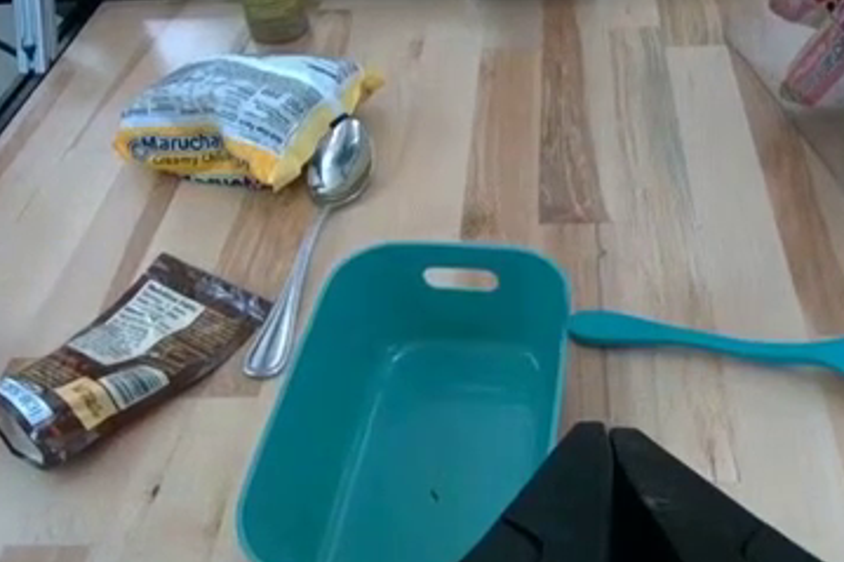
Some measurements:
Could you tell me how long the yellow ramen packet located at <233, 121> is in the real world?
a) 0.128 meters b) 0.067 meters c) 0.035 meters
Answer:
a)
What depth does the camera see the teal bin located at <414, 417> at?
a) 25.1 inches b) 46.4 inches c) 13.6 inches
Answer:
c)
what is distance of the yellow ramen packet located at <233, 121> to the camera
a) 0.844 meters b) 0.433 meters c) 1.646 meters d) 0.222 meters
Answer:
b)
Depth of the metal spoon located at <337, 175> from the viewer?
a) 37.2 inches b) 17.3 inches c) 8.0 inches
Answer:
b)
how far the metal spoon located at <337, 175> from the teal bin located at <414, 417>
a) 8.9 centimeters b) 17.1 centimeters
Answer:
b)
